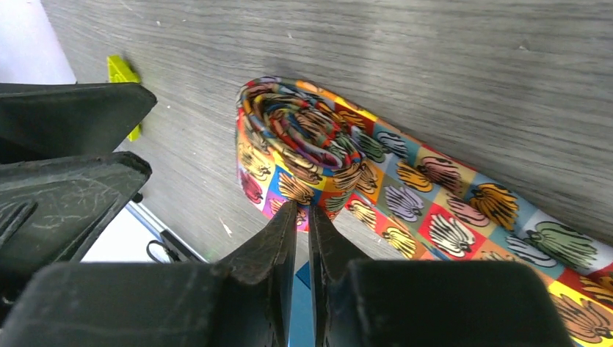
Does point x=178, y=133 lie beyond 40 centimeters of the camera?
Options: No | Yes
No
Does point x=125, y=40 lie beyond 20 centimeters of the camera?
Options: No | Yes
Yes
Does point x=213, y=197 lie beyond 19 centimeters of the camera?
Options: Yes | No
Yes
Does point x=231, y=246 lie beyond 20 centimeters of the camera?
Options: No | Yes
Yes
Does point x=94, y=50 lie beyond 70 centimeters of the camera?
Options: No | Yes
No
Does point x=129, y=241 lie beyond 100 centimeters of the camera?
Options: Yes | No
No
